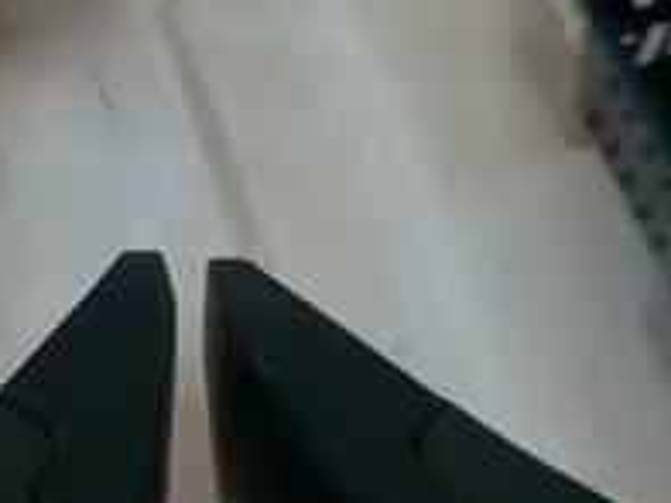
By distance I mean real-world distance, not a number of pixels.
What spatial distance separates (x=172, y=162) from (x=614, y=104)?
0.093 m

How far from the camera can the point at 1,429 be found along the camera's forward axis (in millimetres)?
68

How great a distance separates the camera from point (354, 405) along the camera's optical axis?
3.02 inches

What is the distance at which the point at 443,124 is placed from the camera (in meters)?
0.260

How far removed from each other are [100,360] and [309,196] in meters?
0.175

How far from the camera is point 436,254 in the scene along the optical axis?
25.2 centimetres

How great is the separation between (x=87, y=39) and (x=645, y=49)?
0.399 feet

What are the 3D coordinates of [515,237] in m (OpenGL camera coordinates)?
(0.037, 0.004, -0.255)

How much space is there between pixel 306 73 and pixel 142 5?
0.043m

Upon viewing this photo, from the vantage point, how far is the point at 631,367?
0.250 meters

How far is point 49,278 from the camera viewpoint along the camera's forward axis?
24.2 centimetres

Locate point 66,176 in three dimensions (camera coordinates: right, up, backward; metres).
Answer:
(-0.061, 0.017, -0.249)

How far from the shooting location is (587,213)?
0.845 feet

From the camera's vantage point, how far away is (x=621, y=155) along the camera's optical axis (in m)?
0.244

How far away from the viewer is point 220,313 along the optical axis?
92 millimetres

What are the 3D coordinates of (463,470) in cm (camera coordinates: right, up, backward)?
(0.7, -1.3, -6.9)

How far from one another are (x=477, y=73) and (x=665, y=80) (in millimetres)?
46
